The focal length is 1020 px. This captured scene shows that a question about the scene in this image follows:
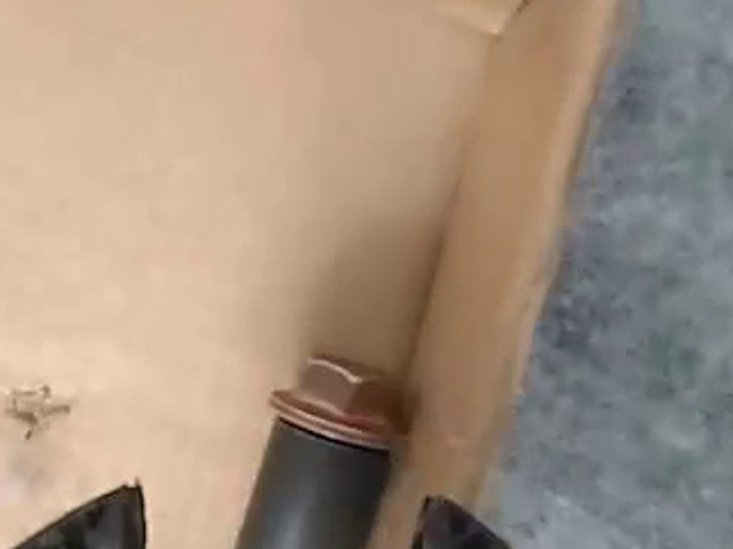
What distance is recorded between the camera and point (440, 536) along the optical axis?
0.12 m

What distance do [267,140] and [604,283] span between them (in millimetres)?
57

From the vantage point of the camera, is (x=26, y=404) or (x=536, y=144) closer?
(x=536, y=144)

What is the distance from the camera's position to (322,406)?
14.8 centimetres

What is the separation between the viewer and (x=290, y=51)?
0.17 meters

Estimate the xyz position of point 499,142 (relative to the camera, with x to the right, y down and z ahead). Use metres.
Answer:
(0.019, -0.019, 0.151)

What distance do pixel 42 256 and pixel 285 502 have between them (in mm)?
57

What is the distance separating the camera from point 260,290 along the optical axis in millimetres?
164

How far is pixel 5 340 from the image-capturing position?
0.533ft

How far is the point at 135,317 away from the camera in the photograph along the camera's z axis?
0.16 meters

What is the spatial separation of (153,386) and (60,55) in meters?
0.06

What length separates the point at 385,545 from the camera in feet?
0.49

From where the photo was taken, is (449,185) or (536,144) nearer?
(536,144)

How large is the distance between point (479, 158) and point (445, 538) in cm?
6.3

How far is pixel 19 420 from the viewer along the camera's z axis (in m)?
0.16

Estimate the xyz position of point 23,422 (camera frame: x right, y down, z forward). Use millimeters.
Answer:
(-56, 24, 162)

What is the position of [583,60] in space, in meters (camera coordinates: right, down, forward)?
(0.026, -0.026, 0.130)

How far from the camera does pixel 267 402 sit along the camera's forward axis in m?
0.16

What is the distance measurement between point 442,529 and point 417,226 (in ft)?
0.19

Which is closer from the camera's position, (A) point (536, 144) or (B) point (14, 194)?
(A) point (536, 144)
